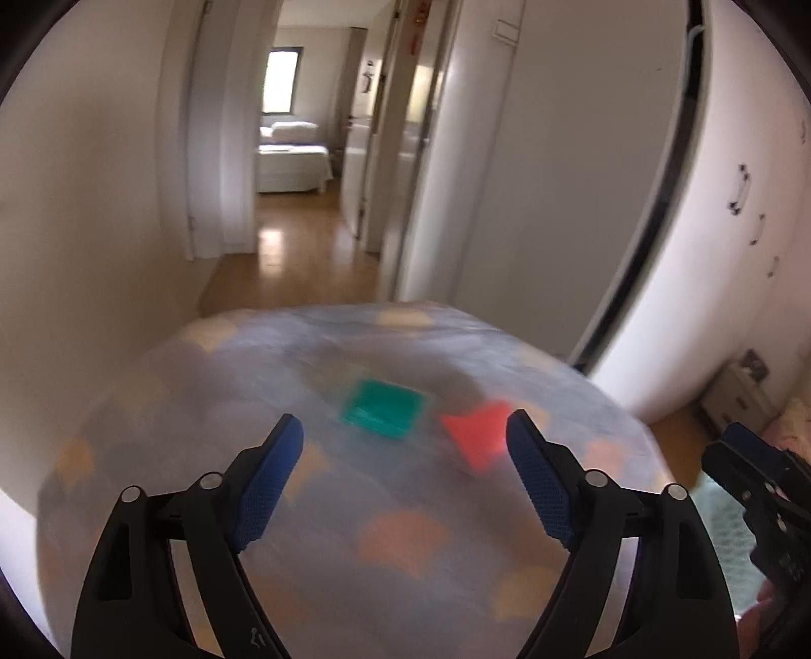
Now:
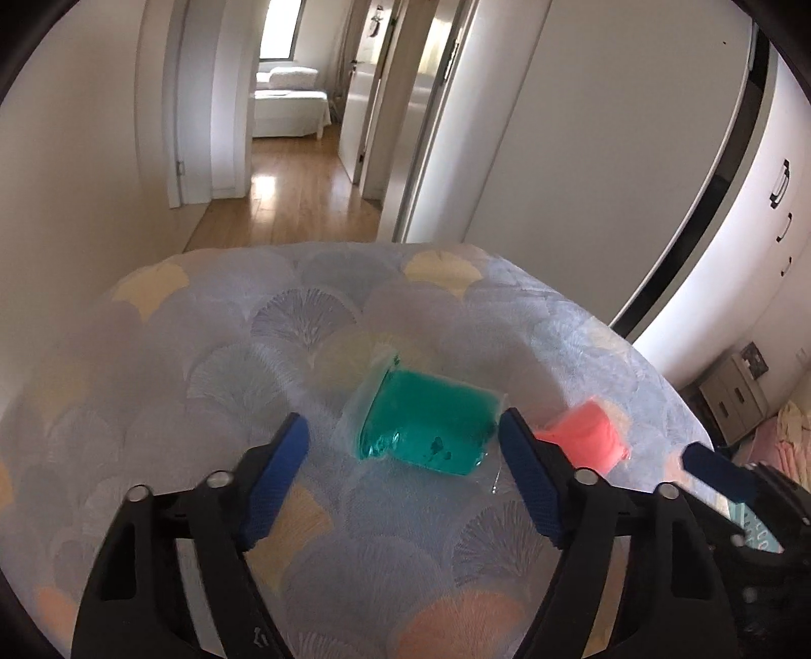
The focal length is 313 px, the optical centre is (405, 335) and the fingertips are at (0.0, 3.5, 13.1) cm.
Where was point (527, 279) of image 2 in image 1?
[470, 321]
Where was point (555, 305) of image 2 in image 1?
[490, 338]
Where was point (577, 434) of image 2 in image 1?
[496, 430]
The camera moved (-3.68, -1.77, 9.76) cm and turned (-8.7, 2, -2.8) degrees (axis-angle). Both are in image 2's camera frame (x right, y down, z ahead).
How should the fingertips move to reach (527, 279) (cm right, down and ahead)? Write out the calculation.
In image 1: (470, 321)
Lens distortion: too large to triangulate
Depth ≈ 23.6 cm
Right of the camera ≈ 9.9 cm
Down from the camera ≈ -4.5 cm
From the fingertips = (right, down, depth) - fingertips = (9.9, -4.5, 23.6) - (0.0, 3.5, 13.1) = (9.9, -8.0, 10.5) cm
Would closing now pinch that exact spot? no
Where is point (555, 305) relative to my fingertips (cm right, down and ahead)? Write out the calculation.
In image 1: (490, 338)
Lens distortion: too large to triangulate
Depth ≈ 22.5 cm
Right of the camera ≈ 11.8 cm
Down from the camera ≈ -2.3 cm
From the fingertips = (right, down, depth) - fingertips = (11.8, -2.3, 22.5) - (0.0, 3.5, 13.1) = (11.8, -5.8, 9.4) cm
Would closing now pinch that exact spot? no
